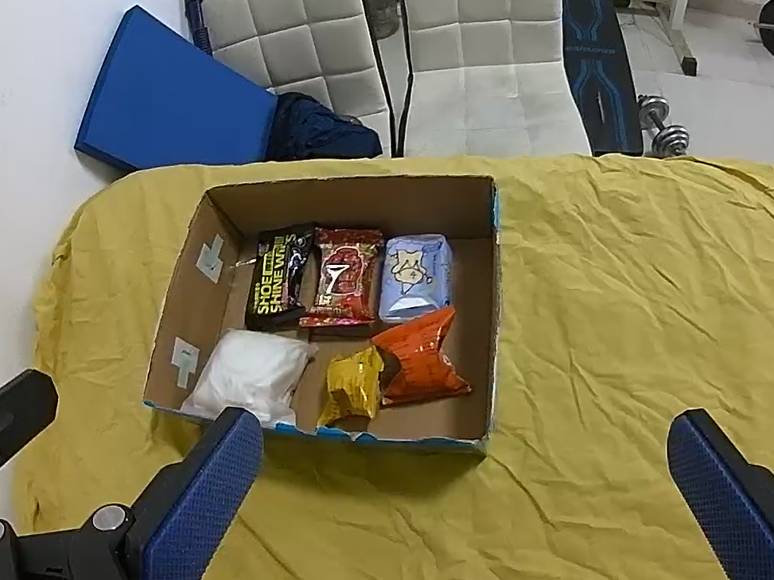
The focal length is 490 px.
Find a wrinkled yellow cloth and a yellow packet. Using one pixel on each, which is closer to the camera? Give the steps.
Wrinkled yellow cloth: pixel (553, 570), depth ≈ 37.5 cm
Yellow packet: pixel (349, 376), depth ≈ 42.4 cm
Depths: 37.5 < 42.4
Closer: wrinkled yellow cloth
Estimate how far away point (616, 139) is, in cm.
139.7
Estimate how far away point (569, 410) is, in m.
0.450
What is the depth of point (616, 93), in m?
1.445
